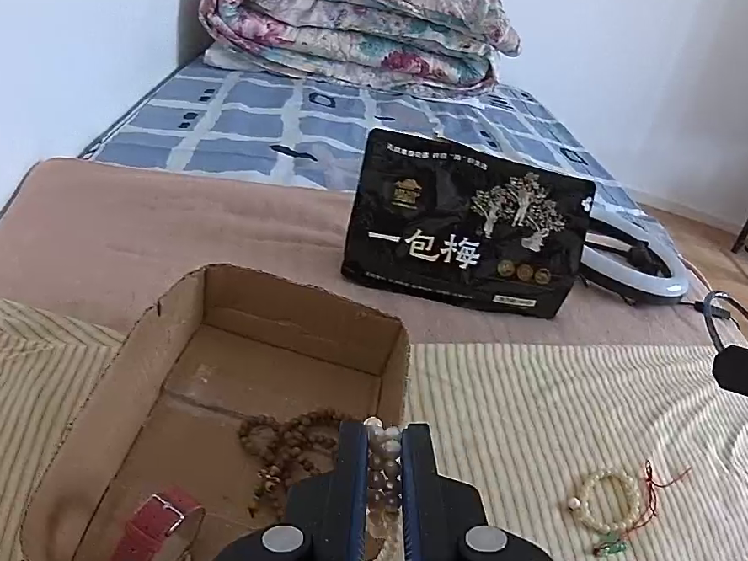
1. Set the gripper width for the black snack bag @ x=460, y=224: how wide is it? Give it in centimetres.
My estimate is 14.9 cm.
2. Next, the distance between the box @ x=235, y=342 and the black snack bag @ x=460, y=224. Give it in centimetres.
Just about 23.8 cm.
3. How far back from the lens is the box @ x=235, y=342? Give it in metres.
About 0.395 m.
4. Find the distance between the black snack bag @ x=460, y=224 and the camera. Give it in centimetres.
49.1 cm or so.
